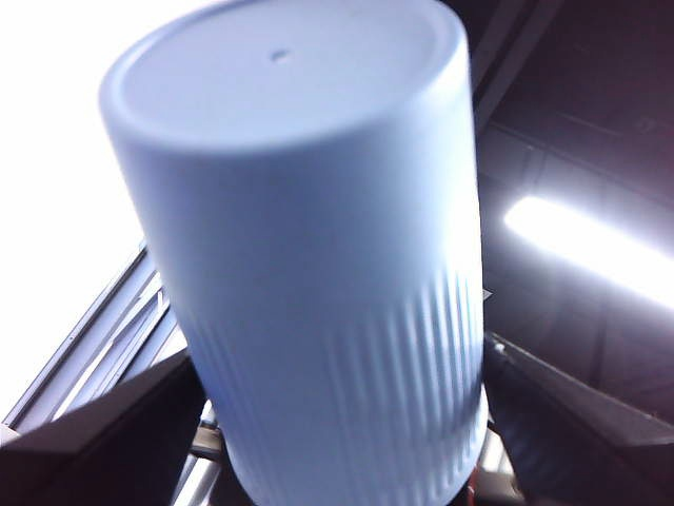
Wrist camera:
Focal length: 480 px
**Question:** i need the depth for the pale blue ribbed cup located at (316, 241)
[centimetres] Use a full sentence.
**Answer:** The distance from the camera to the pale blue ribbed cup located at (316, 241) is 7.3 centimetres.

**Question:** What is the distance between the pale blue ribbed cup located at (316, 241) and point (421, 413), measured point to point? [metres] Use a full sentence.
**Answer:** Going straight from the pale blue ribbed cup located at (316, 241) to point (421, 413) covers 0.039 metres.

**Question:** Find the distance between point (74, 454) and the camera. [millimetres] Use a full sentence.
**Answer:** The camera is separated from point (74, 454) by 75 millimetres.

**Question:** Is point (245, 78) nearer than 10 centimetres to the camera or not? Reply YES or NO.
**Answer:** YES

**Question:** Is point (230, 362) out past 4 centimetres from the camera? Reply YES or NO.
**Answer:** YES

